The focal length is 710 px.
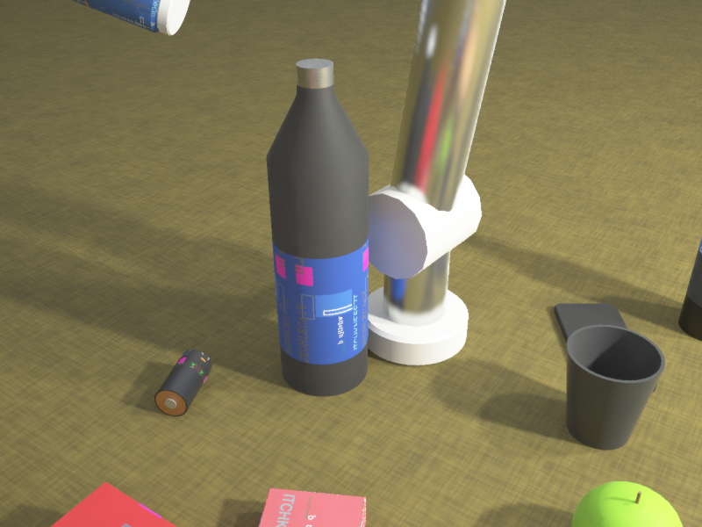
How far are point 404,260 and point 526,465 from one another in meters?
0.21

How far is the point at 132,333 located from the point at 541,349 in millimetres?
444

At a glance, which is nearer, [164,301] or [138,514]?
[138,514]

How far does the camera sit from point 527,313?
810 mm

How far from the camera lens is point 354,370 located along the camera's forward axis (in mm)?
689

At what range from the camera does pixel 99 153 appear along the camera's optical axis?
1236 millimetres

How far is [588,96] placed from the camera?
1.49 metres

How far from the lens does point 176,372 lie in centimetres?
67.2

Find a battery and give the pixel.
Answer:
(183, 383)

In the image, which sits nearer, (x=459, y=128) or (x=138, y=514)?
(x=138, y=514)

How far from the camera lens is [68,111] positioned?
142.7cm

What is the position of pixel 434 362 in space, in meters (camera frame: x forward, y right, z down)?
(0.726, 0.086, 0.101)

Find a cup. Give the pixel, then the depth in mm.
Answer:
(604, 399), 590 mm

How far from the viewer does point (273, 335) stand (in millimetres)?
777

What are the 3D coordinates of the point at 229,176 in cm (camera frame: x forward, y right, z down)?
(114.5, -19.6, -13.9)

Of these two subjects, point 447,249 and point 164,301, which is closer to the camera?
point 447,249

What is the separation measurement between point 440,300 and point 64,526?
0.40m

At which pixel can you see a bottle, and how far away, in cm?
(320, 238), 60.1 cm

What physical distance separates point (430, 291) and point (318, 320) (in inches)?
5.10

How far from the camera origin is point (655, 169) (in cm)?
115.8
